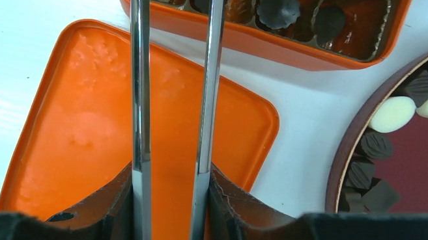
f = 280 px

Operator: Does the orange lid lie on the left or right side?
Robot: Left
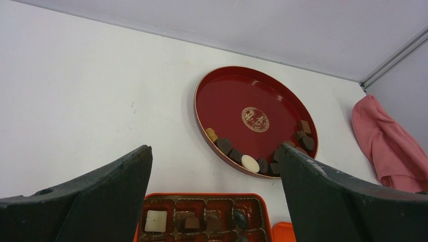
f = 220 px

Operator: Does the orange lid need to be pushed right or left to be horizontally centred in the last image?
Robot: Left
